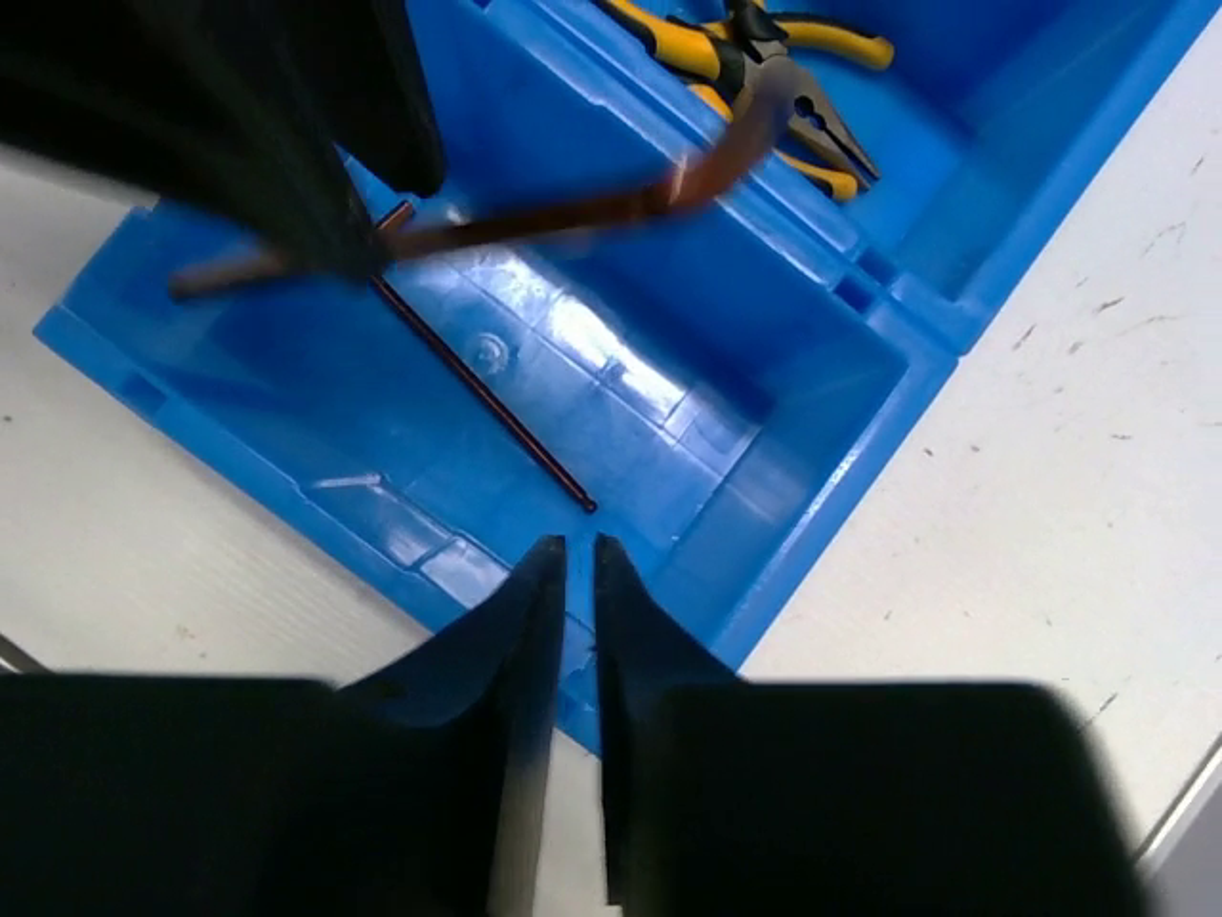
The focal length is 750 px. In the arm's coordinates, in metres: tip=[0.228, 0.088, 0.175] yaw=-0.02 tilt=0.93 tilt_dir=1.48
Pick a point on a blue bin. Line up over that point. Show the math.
Blue bin: at (728, 363)
Spot straight below the gripper: (561, 525)
Error right in the picture ≈ 0.070 m
Error up in the picture ≈ 0.068 m
Picture right, in the arm's axes = (cos(yaw), sin(yaw)) = (cos(-0.02), sin(-0.02)) = (1.000, -0.020)
Picture up, in the arm's axes = (-sin(yaw), cos(yaw)) = (0.020, 1.000)
Move = error right × picture right + error up × picture up = 0.070 × (1.000, -0.020) + 0.068 × (0.020, 1.000) = (0.071, 0.067) m
New position = tip + move = (0.228, 0.088) + (0.071, 0.067) = (0.299, 0.155) m
Distance to move = √(0.071² + 0.067²) = 0.098 m
Already lined up (within 0.02 m)? 0.098 ≥ 0.02, so no
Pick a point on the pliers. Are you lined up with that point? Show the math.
Pliers: at (722, 58)
Spot straight below the gripper: (561, 525)
Error right in the picture ≈ 0.061 m
Error up in the picture ≈ 0.185 m
Picture right, in the arm's axes = (cos(yaw), sin(yaw)) = (cos(-0.02), sin(-0.02)) = (1.000, -0.020)
Picture up, in the arm's axes = (-sin(yaw), cos(yaw)) = (0.020, 1.000)
Move = error right × picture right + error up × picture up = 0.061 × (1.000, -0.020) + 0.185 × (0.020, 1.000) = (0.065, 0.184) m
New position = tip + move = (0.228, 0.088) + (0.065, 0.184) = (0.293, 0.272) m
Distance to move = √(0.065² + 0.184²) = 0.195 m
Lined up (within 0.02 m)? 0.195 ≥ 0.02, so no
